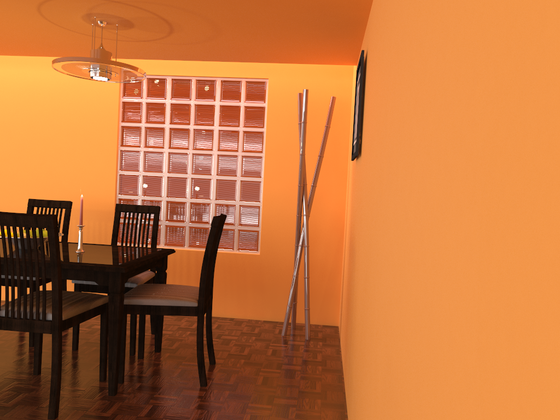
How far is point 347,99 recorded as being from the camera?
3.36m

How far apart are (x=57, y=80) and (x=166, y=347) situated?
2.14 meters

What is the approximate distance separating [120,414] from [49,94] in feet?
8.33

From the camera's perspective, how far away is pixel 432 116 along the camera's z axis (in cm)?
70

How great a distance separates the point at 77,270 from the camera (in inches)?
83.4

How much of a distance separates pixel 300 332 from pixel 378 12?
217 cm

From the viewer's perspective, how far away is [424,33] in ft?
2.62

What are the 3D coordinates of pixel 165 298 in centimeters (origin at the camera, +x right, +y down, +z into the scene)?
(-53, 41, 226)

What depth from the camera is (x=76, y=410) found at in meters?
1.97

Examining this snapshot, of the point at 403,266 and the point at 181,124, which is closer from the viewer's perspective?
the point at 403,266

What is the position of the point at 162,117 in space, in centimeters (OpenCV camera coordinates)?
(-85, -67, 350)

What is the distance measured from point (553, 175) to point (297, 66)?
3.22 meters

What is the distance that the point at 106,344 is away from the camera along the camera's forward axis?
228 centimetres

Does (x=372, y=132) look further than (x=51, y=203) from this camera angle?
No

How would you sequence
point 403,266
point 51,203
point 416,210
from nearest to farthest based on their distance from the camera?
point 416,210
point 403,266
point 51,203

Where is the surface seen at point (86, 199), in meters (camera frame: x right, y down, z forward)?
(-1.42, -0.07, 3.56)

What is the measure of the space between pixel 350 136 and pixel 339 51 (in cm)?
74

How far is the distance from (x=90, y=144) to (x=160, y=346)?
5.45 ft

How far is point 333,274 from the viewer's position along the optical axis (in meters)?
3.41

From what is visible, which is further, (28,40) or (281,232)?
(281,232)

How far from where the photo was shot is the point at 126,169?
3.54 meters

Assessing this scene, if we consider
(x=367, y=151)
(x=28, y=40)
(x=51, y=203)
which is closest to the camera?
(x=367, y=151)

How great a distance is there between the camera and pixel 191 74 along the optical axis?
3456 millimetres
